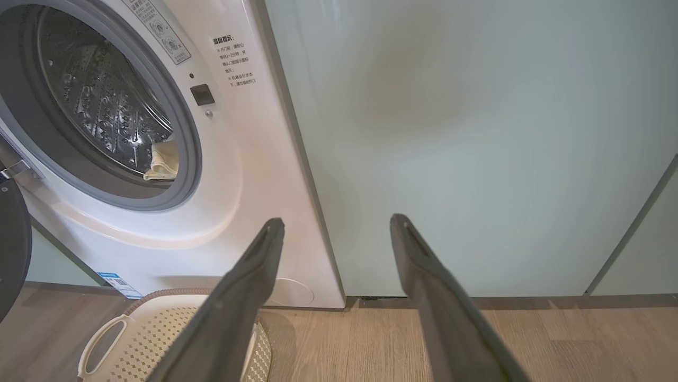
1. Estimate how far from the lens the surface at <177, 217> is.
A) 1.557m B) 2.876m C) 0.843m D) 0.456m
D
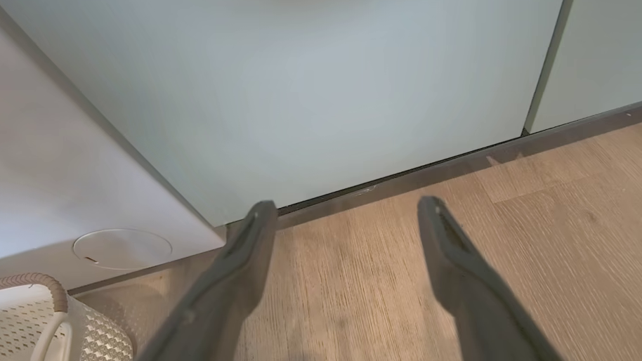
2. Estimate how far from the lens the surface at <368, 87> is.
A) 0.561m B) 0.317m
B
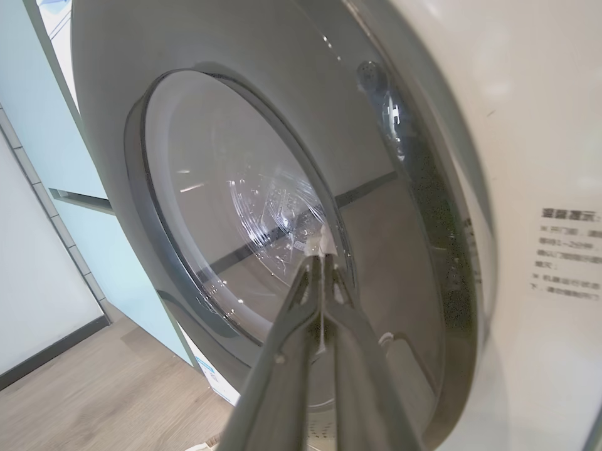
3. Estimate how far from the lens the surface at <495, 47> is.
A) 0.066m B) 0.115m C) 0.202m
B
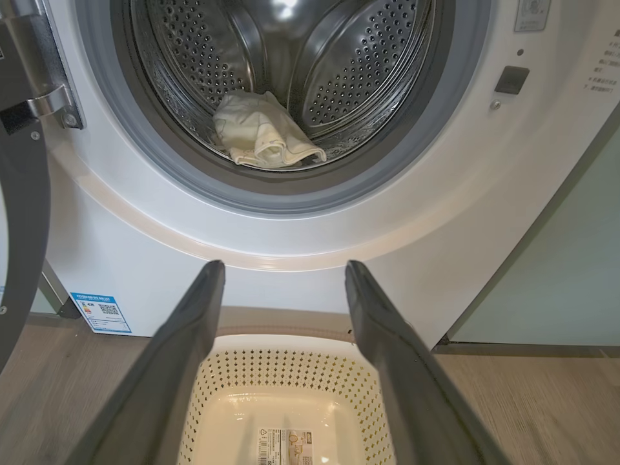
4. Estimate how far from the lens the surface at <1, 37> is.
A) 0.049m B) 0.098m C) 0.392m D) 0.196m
D
